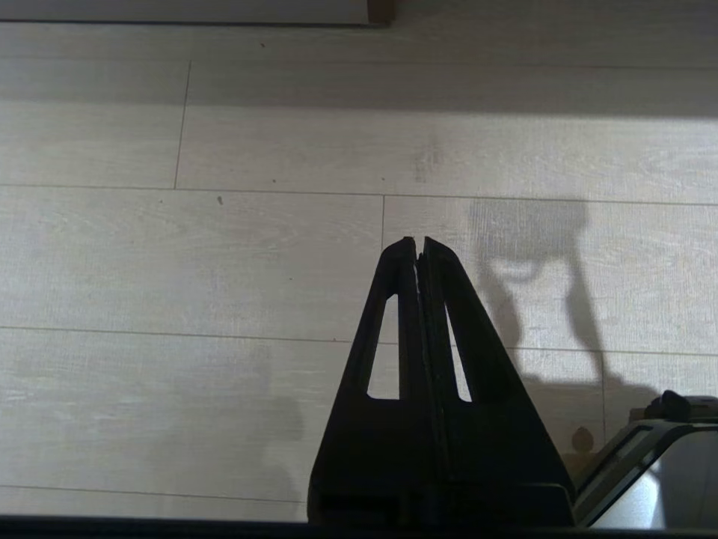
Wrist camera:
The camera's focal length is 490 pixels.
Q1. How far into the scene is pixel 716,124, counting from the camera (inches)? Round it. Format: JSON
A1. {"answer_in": 25}

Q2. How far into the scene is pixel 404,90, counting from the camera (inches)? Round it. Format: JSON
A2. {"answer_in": 27}

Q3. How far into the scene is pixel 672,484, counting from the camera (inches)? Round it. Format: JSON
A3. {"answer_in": 14}

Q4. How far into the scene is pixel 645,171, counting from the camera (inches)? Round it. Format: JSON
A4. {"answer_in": 25}

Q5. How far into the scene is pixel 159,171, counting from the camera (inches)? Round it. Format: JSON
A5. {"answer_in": 27}

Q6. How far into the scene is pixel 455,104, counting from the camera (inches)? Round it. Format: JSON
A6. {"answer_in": 26}

